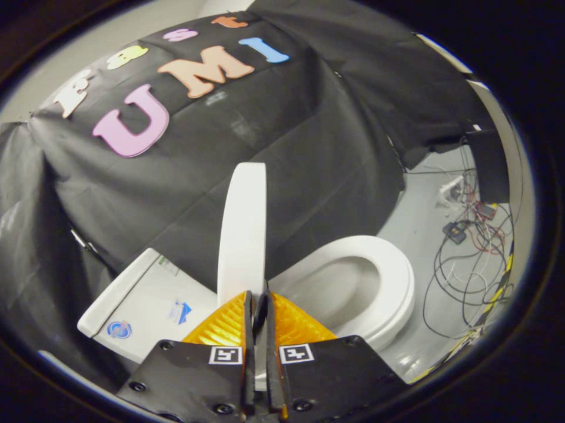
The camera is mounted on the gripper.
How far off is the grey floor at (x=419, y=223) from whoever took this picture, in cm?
62 cm
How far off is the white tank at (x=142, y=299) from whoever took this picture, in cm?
30 cm
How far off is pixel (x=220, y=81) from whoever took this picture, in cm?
56 cm
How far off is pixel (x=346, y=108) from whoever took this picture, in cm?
80 cm
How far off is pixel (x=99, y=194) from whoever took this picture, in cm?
46 cm
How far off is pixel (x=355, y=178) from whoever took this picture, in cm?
84 cm
